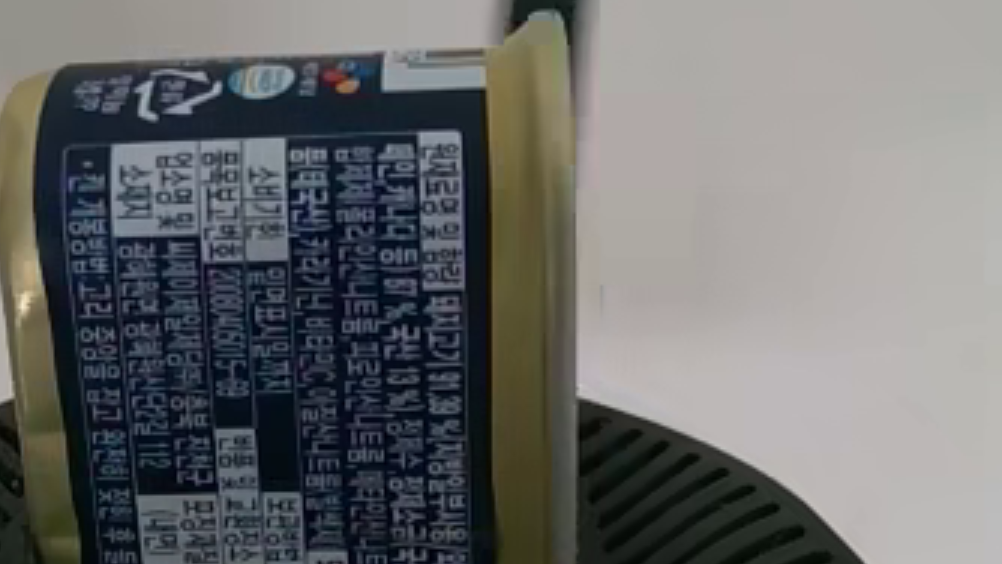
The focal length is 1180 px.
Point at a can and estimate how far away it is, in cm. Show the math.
Pixel: (292, 271)
Edges: (27, 483), (570, 479)
Apparent span = √((570 - 27)² + (483 - 479)²) = 543 px
Physical span ≈ 4.6 cm
Distance = focal length · physical span / apparent span = 1180 · 4.6 / 543 = 10.0 cm
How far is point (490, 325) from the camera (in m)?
0.095
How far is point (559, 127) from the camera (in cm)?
9.4
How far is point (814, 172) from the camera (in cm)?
26.3
